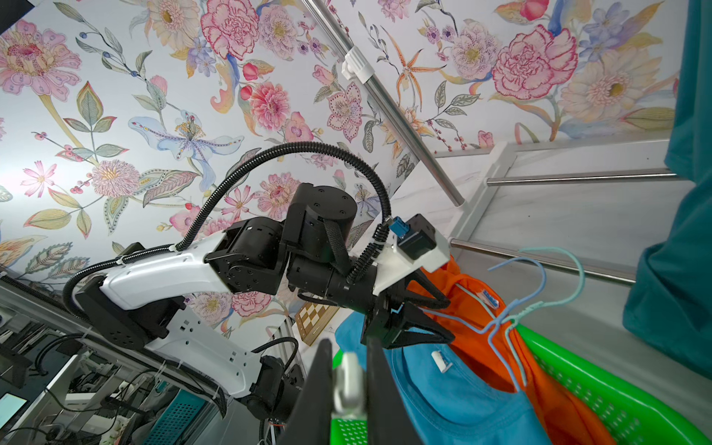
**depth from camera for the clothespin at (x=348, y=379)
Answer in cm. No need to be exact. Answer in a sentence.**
The clothespin at (x=348, y=379) is at a depth of 8 centimeters.

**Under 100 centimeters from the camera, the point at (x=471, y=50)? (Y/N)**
Y

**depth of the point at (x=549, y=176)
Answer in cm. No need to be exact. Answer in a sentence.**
Looking through the camera, the point at (x=549, y=176) is about 48 centimeters away.

